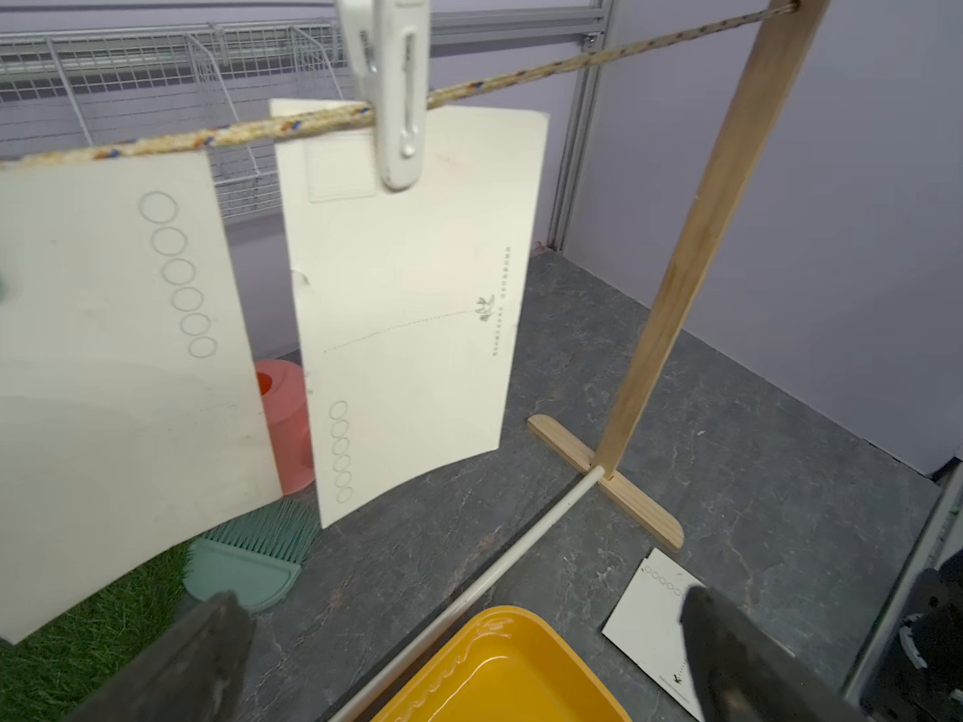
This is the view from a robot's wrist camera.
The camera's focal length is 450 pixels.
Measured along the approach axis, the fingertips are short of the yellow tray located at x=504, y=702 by 15.9 centimetres.
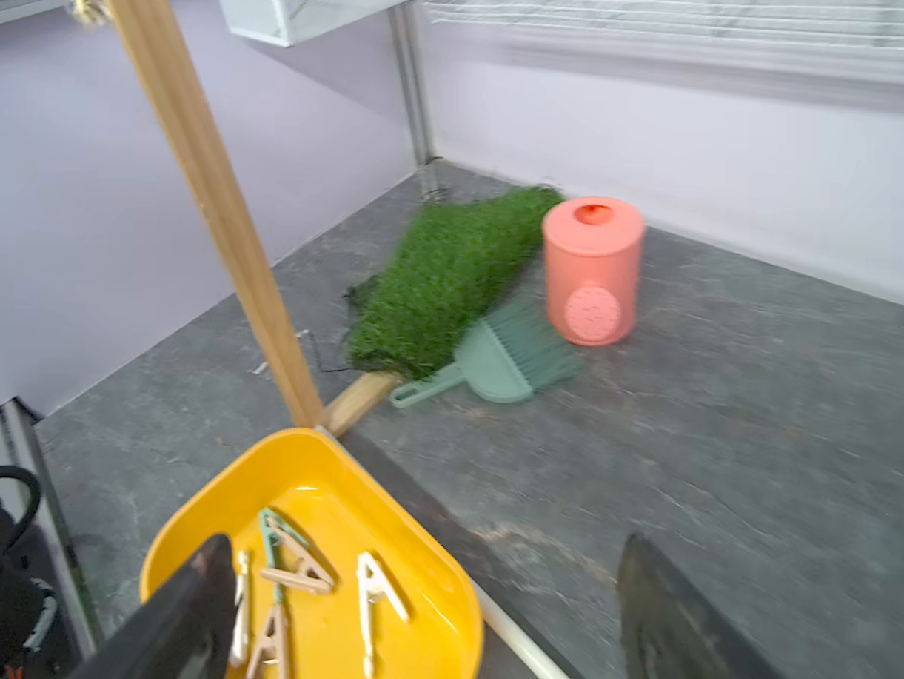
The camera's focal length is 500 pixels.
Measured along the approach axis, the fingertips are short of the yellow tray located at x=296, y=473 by 27.5 centimetres.
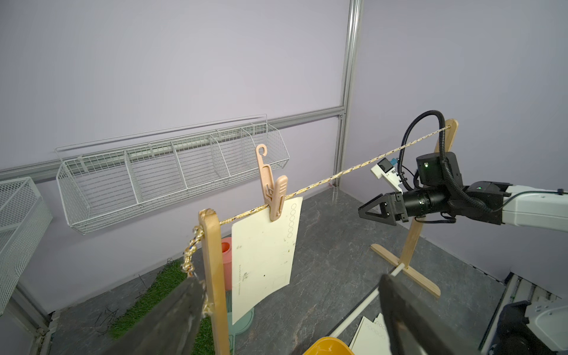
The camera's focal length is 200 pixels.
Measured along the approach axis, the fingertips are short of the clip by 11.1 centimetres.
